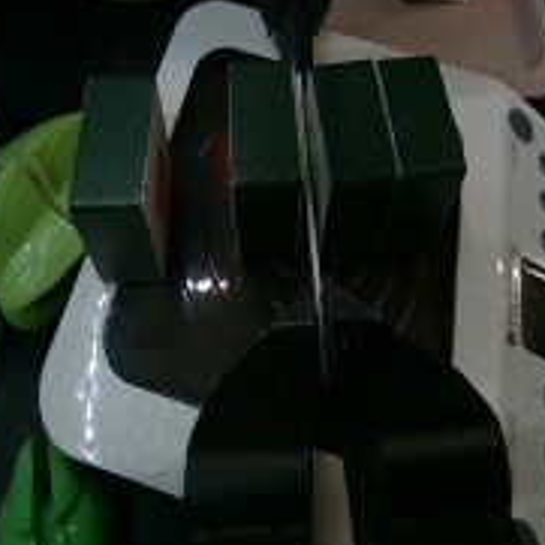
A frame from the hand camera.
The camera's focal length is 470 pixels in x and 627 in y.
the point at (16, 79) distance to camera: 22.4 centimeters.
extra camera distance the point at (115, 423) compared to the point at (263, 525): 6.9 centimeters.
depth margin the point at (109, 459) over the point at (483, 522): 6.8 centimeters.
